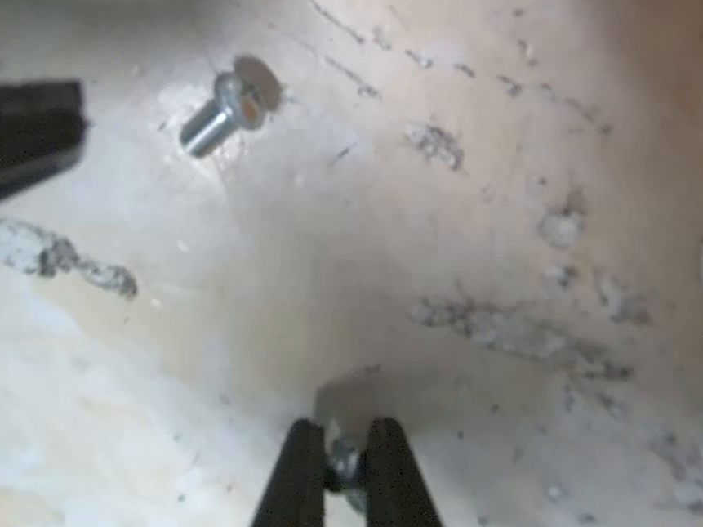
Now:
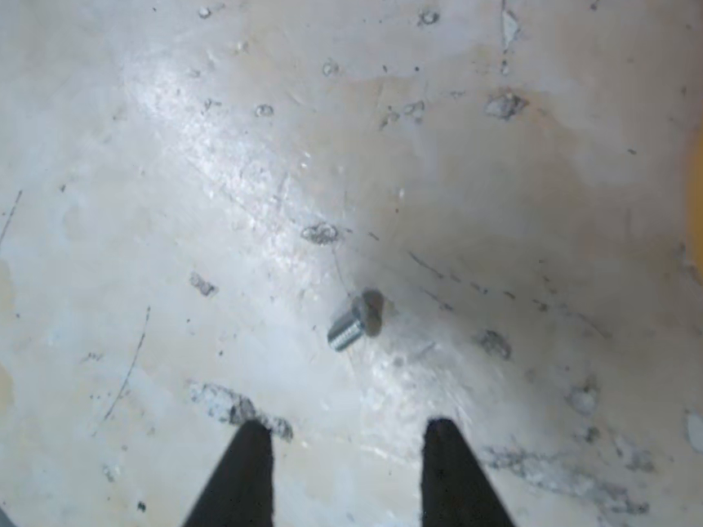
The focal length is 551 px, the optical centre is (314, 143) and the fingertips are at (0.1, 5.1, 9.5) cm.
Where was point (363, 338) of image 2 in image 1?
[237, 138]
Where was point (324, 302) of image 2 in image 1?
[176, 84]
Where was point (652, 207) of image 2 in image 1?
out of view
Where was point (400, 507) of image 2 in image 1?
[291, 387]
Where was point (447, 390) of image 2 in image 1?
[366, 217]
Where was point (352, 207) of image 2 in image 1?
out of view
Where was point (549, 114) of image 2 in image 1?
out of view
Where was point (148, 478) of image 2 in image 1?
out of view
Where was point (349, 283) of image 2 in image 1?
[214, 51]
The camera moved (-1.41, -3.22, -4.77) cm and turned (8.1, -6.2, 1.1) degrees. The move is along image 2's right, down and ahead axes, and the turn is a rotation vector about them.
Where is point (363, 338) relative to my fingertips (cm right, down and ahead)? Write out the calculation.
Same point in image 1: (237, 138)
Lens distortion: small, but non-square pixels can throw off triangulation
Depth by eye ~ 13.3 cm
Right of the camera ~ 1.2 cm
Down from the camera ~ 4.4 cm
From the fingertips = (right, down, depth) - fingertips = (1.2, 4.4, 13.3) - (0.1, 5.1, 9.5) = (1.1, -0.7, 3.8) cm
Between the fingers? no
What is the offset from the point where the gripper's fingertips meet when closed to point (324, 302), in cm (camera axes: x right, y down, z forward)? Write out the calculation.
Same point in image 1: (176, 84)
Lens distortion: small, but non-square pixels can throw off triangulation
Depth by eye ~ 13.5 cm
Right of the camera ~ 0.2 cm
Down from the camera ~ 3.6 cm
From the fingertips = (right, down, depth) - fingertips = (0.2, 3.6, 13.5) - (0.1, 5.1, 9.5) = (0.1, -1.5, 4.0) cm
Between the fingers? no
